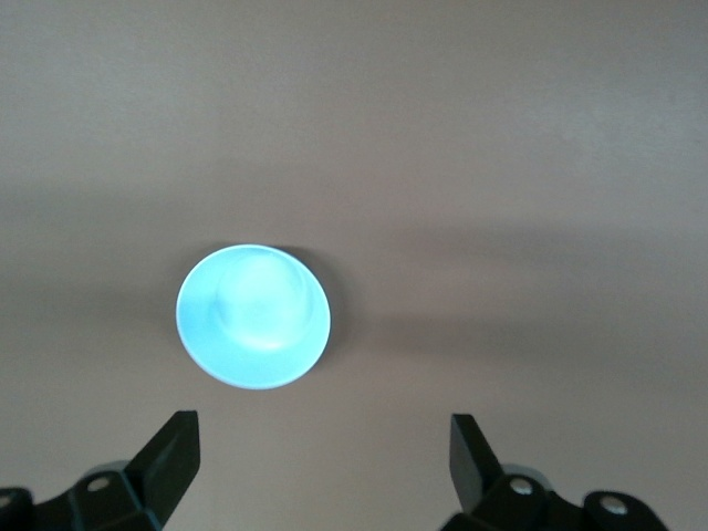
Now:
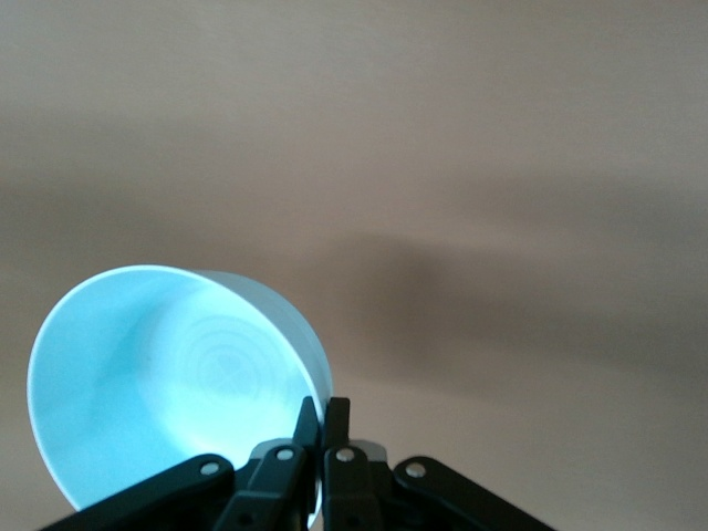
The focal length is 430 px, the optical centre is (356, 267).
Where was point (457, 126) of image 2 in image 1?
[198, 161]
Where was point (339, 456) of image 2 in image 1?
on the gripper
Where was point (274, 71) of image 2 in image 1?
[33, 118]
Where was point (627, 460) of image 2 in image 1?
[393, 436]
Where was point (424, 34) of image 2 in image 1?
[159, 88]
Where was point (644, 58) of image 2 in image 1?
[328, 105]
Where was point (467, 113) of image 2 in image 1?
[205, 150]
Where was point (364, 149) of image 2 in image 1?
[124, 183]
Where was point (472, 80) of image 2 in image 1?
[204, 123]
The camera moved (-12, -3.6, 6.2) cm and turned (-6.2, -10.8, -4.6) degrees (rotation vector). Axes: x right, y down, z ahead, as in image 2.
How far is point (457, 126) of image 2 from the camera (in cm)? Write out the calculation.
Match in image 1: (198, 161)
Lens distortion: small
Corrected for the turn = (198, 161) rotated by (6.2, 10.8, 4.6) degrees = (292, 107)
Parallax in x = 292 - 457 = -165 px
Pixels from centre = 292 - 356 = -64 px
Depth = (focal length · move right - pixels from centre · move ahead) / parallax = (430 · (-12) - (-64) · 6.2) / (-165) = (-5160 - (-396.8)) / (-165) = -4763.2 / (-165) = 28.9 cm
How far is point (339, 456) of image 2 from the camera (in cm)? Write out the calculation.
Match in image 1: it moves with the camera, so can't triangulate
Estimated depth ≈ 11.7 cm
